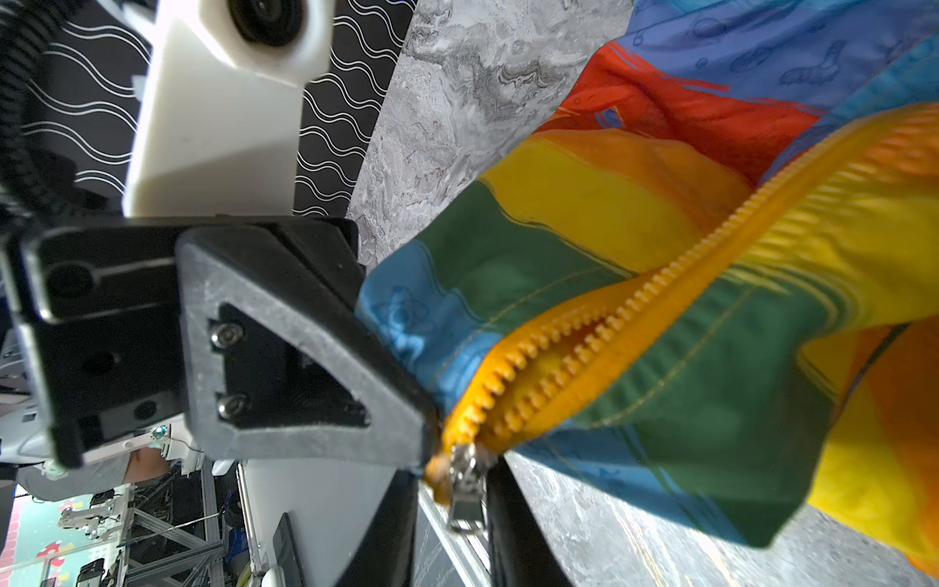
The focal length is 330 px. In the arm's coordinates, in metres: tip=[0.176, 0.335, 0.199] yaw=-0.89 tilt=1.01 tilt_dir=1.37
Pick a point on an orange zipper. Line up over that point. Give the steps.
Orange zipper: at (513, 380)
Going straight down, the gripper lands at: (642, 414)
Offset right in the picture: about 0.030 m (measured parallel to the ground, though from here the point appears left of the landing spot)
Offset up in the picture: about 0.024 m
Picture right, in the arm's axes = (cos(yaw), sin(yaw)) = (cos(-0.89), sin(-0.89)) = (0.629, -0.777)
Picture up, in the arm's axes = (-sin(yaw), cos(yaw)) = (0.777, 0.629)
Move = offset right * picture right + offset up * picture up = 0.030 * (0.629, -0.777) + 0.024 * (0.777, 0.629) = (0.038, -0.008) m
Target = tip + move = (0.176, 0.335) + (0.038, -0.008) = (0.214, 0.327) m
Length of the move = sqrt(0.038^2 + (-0.008)^2) = 0.039 m
Lined up to begin with (within 0.02 m)? 0.039 >= 0.02, so no
